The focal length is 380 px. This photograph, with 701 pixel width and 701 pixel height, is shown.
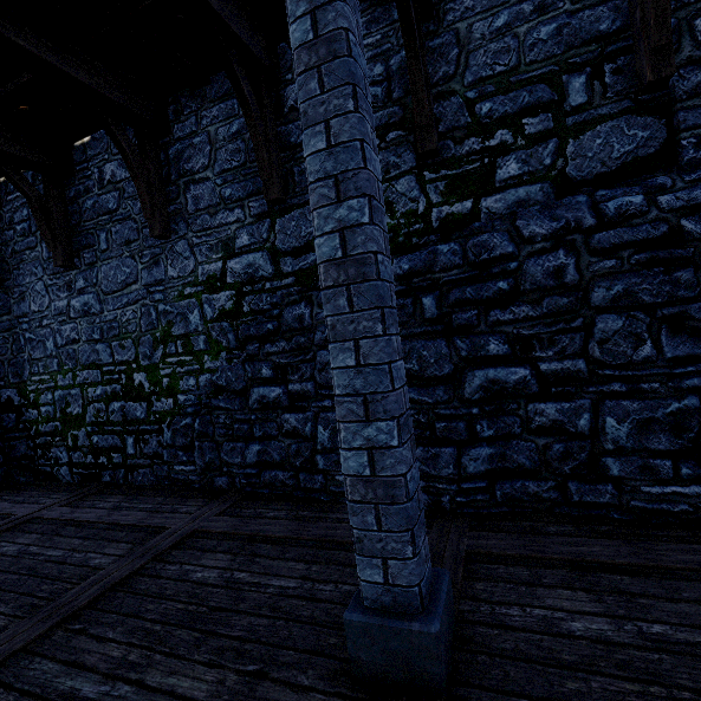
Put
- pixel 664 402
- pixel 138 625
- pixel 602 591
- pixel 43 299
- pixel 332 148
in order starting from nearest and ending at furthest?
1. pixel 332 148
2. pixel 602 591
3. pixel 138 625
4. pixel 664 402
5. pixel 43 299

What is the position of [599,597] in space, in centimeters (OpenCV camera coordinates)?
(166, 165, 256)

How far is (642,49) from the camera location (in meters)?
3.37

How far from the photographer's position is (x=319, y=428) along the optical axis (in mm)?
4691

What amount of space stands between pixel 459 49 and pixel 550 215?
2.19 metres

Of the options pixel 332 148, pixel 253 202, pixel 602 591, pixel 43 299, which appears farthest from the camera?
pixel 43 299

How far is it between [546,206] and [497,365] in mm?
1745

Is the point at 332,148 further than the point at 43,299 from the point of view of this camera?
No

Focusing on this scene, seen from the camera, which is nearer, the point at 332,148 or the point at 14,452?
the point at 332,148

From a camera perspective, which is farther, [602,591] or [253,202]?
[253,202]

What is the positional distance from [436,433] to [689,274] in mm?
2581

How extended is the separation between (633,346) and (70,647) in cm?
504

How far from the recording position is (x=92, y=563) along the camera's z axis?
391 centimetres

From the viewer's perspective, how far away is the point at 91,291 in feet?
21.5

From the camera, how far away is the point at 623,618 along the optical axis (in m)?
2.36

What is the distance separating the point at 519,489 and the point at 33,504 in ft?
23.7

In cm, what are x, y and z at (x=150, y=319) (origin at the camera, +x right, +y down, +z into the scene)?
(-324, -50, 610)

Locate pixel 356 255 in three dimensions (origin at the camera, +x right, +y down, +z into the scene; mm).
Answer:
(31, -518, 2067)

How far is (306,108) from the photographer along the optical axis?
2.12 m

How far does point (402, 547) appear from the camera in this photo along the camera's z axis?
6.81 ft

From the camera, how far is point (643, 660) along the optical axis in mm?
2071

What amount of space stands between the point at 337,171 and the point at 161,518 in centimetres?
471

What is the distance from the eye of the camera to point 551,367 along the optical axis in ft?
11.9
